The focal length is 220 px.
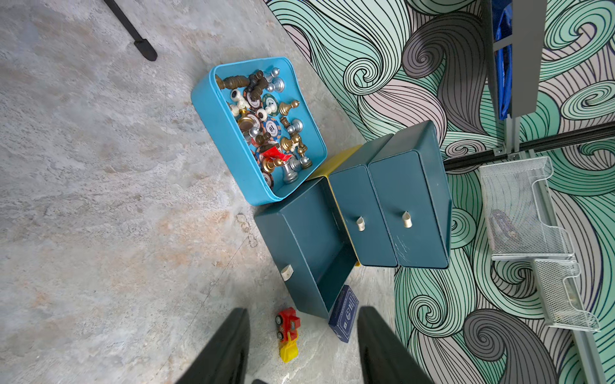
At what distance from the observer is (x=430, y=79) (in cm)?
58.1

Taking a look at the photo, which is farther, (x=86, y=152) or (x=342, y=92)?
(x=342, y=92)

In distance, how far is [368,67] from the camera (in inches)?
22.80

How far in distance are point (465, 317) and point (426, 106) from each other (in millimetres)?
615

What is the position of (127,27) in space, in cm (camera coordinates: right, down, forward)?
(-19.8, -17.8, 24.2)

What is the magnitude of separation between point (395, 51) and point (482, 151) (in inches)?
20.12

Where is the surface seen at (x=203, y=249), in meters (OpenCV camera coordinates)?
(-0.129, 0.065, 0.279)

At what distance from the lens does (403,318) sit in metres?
0.756

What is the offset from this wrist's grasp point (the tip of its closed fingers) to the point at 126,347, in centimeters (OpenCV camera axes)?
(-17.3, 8.9, 11.5)

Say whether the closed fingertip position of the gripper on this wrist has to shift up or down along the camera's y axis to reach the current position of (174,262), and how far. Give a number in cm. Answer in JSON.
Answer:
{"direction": "down", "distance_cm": 2.2}

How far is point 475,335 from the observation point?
0.629m

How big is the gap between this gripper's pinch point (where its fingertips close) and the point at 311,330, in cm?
35.8

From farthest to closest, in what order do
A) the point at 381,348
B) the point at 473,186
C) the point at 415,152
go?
the point at 473,186 > the point at 415,152 > the point at 381,348

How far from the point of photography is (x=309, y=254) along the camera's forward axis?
42.5 cm

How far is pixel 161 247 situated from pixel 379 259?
0.342 meters

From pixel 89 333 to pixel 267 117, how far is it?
343 millimetres

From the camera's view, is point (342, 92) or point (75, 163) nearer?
point (75, 163)

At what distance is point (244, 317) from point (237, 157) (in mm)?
244

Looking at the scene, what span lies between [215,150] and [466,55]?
616 millimetres

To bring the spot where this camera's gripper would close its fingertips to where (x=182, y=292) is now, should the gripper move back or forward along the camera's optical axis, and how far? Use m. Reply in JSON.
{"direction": "forward", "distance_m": 0.158}

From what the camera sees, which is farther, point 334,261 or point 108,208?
point 334,261

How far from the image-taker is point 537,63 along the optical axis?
359mm

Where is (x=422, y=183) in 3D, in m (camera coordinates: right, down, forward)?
(0.168, -0.016, 0.302)

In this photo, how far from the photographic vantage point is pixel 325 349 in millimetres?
424

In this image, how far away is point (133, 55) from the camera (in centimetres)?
25.3

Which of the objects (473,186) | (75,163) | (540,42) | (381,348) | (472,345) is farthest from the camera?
(473,186)

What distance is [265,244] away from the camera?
1.156ft
